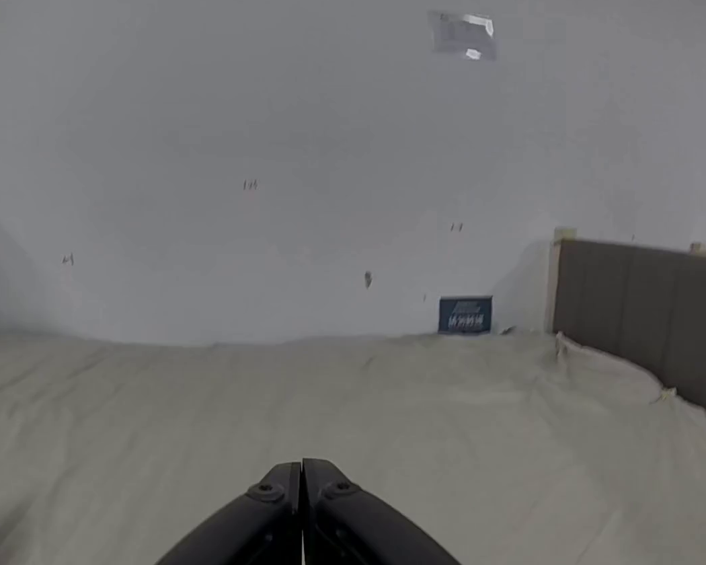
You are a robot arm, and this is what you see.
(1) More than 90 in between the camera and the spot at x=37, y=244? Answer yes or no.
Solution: no
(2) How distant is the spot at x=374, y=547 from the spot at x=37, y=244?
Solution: approximately 143.8 cm
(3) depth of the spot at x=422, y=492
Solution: approximately 43.0 cm
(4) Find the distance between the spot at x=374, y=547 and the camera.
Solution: approximately 6.2 cm
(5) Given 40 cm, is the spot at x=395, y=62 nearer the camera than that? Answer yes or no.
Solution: no
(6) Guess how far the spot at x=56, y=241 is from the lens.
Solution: approximately 100.9 cm
